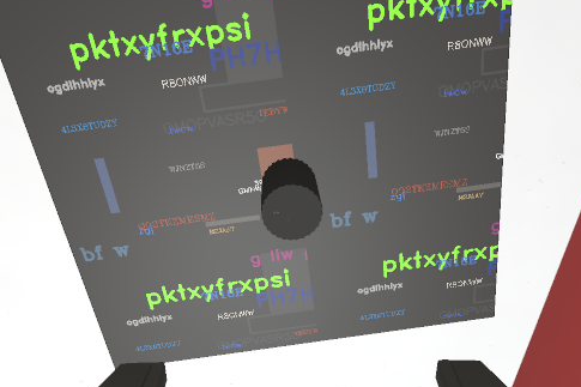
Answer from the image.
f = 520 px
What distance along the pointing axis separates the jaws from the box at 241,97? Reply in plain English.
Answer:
Along the gripper's pointing direction, the box at 241,97 lies ahead of the fingertips by 5.0 inches.
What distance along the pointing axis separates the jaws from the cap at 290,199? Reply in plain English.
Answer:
Along the gripper's pointing direction, the cap at 290,199 lies ahead of the fingertips by 3.8 inches.
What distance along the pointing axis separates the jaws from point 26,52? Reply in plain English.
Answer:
Along the gripper's pointing direction, point 26,52 lies ahead of the fingertips by 4.8 inches.
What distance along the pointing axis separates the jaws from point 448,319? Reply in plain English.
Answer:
Along the gripper's pointing direction, point 448,319 lies ahead of the fingertips by 5.2 inches.
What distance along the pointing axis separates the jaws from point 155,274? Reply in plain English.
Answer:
Along the gripper's pointing direction, point 155,274 lies ahead of the fingertips by 4.9 inches.
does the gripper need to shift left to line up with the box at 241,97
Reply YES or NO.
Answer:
YES
